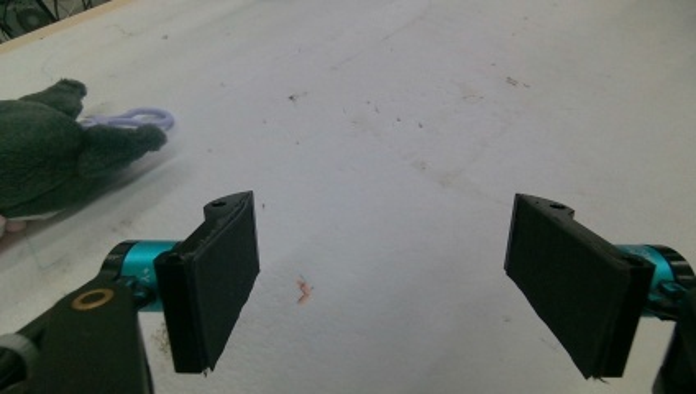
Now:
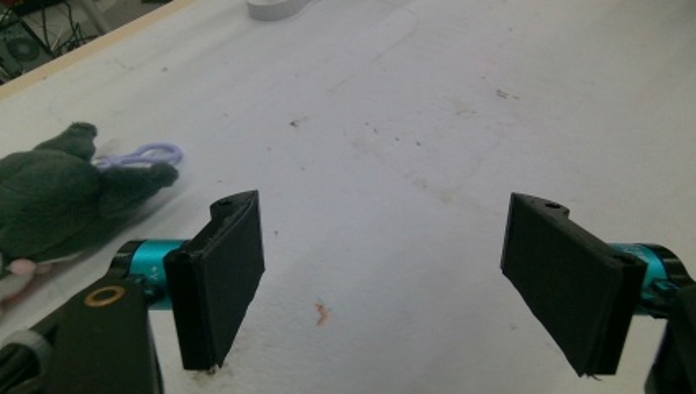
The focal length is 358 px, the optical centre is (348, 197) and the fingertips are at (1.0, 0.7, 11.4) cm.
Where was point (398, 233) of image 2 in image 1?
[392, 215]
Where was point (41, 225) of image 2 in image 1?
[13, 177]
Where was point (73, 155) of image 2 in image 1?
[56, 109]
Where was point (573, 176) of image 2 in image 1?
[582, 168]
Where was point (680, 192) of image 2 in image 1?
[695, 191]
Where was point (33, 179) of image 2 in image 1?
[8, 128]
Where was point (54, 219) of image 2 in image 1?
[27, 172]
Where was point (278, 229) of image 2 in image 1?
[265, 202]
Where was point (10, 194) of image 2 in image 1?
out of view
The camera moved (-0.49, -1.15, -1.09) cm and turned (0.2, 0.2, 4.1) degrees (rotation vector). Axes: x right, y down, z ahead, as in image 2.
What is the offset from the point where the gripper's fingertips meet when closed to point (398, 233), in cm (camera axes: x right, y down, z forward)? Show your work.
Match in image 1: (392, 215)
Lens distortion: small
With the camera's turn undone = (392, 215) rotated by (-0.2, -0.2, -4.1) degrees = (392, 213)
Parallax in y = 213 - 233 = -20 px
Pixels from centre = 213 - 197 = 16 px
Depth = (focal length * move down - pixels from centre * move ahead) / parallax = (358 * (-1.15) - 16 * (-1.09)) / (-20) = (-411.7 - (-17.44)) / (-20) = -394.26 / (-20) = 19.7 cm
Right of the camera = (x - centre x) * depth / focal length = (398 - 348) * 19.7 / 358 = 2.8 cm
Down from the camera = (y - centre y) * depth / focal length = (233 - 197) * 19.7 / 358 = 2.0 cm
Offset = (right, down, depth) - fingertips = (2.8, 2.0, 19.7) - (1.0, 0.7, 11.4) = (1.8, 1.3, 8.3) cm
If I closed now, would that point be between the fingertips? no
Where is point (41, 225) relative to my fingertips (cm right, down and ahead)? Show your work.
Match in image 1: (13, 177)
Lens distortion: small
With the camera's turn undone = (13, 177) rotated by (-0.2, -0.2, -4.1) degrees = (10, 202)
Parallax in x = 10 - 41 = -31 px
Pixels from centre = 10 - 348 = -338 px
Depth = (focal length * move right - pixels from centre * move ahead) / parallax = (358 * (-0.49) - (-338) * (-1.09)) / (-31) = (-175.42 - 368.42) / (-31) = -543.84 / (-31) = 17.5 cm
Right of the camera ~ -15.2 cm
Down from the camera ~ 1.4 cm
Offset = (right, down, depth) - fingertips = (-15.2, 1.4, 17.5) - (1.0, 0.7, 11.4) = (-16.2, 0.7, 6.1) cm
If I closed now, would that point be between the fingertips? no
